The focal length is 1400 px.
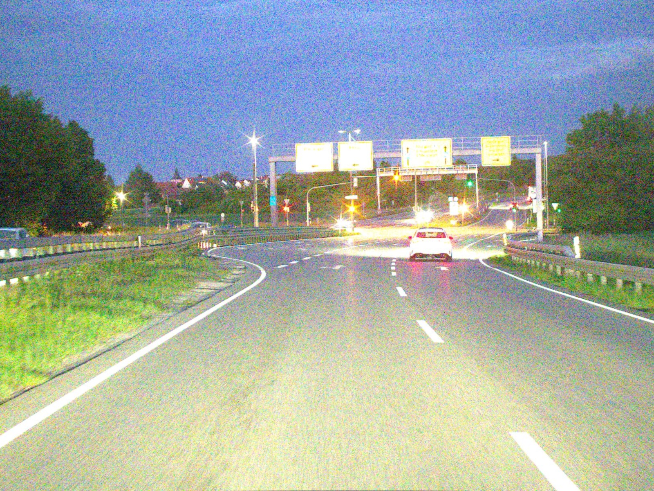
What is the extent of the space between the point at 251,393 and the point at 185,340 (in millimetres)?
5776

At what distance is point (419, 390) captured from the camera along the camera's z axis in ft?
41.3

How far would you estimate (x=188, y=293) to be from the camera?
1160 inches

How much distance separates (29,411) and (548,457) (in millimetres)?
4402

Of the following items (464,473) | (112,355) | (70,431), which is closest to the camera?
(464,473)

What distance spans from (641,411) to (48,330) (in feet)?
29.6

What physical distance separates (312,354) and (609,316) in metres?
8.06

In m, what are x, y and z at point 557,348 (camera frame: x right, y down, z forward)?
(2.75, 1.23, 16.72)

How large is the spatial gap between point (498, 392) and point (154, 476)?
467 centimetres

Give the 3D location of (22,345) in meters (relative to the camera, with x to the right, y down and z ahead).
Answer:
(-3.47, 1.13, 16.00)

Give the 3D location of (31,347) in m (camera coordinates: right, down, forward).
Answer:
(-3.34, 1.15, 15.87)

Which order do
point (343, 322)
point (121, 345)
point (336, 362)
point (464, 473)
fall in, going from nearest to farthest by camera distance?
point (464, 473)
point (336, 362)
point (121, 345)
point (343, 322)

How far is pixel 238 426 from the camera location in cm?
1034

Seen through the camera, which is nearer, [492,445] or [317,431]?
[492,445]

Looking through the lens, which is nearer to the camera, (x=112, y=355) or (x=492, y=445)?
(x=492, y=445)

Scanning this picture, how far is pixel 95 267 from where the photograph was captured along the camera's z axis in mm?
31895

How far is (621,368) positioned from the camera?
46.9 feet

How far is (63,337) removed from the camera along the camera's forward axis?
55.4 ft

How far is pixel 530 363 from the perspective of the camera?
49.1 ft

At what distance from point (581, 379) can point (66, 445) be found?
18.8 feet

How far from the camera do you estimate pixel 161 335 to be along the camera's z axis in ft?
61.3

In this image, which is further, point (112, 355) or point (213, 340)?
point (213, 340)

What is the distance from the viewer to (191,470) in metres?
8.61
